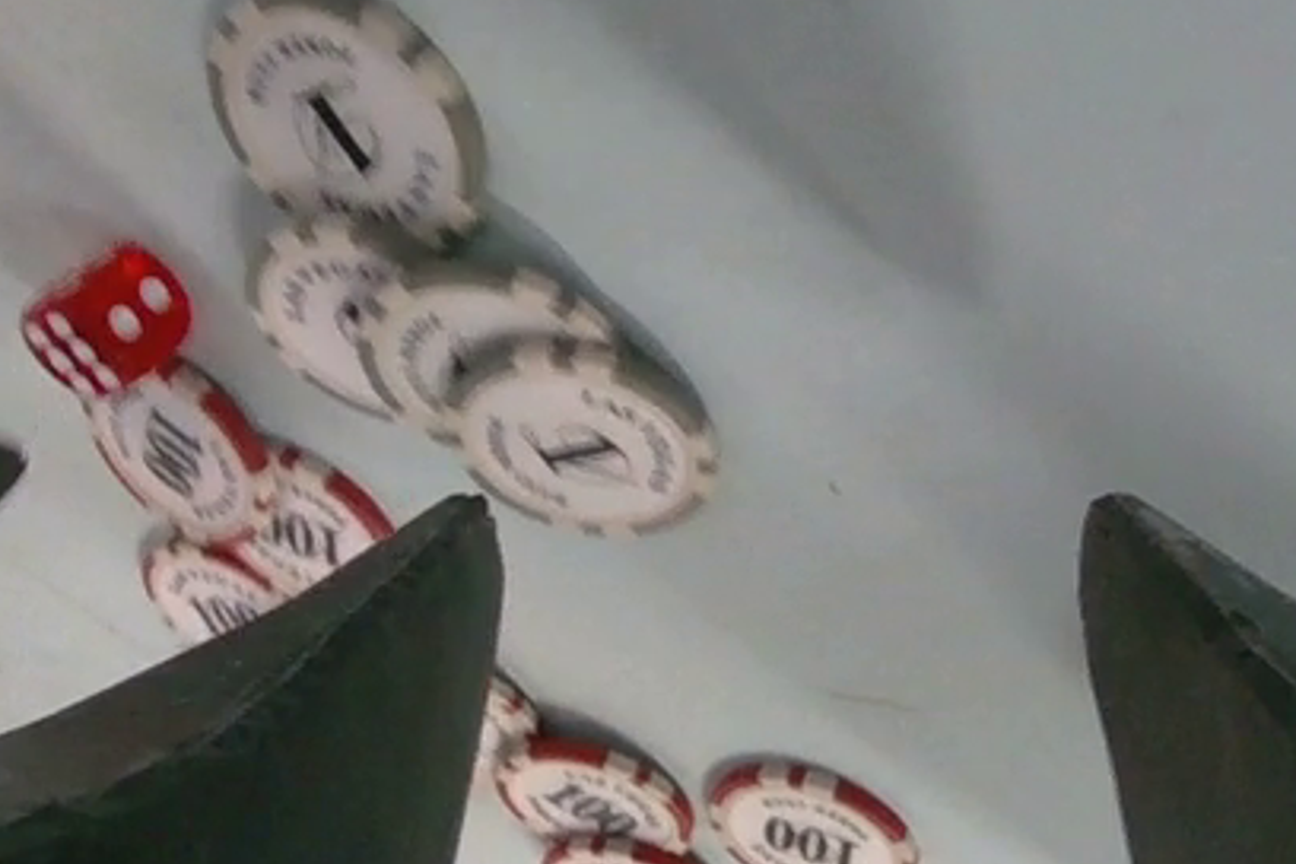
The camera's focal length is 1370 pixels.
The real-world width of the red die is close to 2.3 centimetres.
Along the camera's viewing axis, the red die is 20.4 centimetres out.
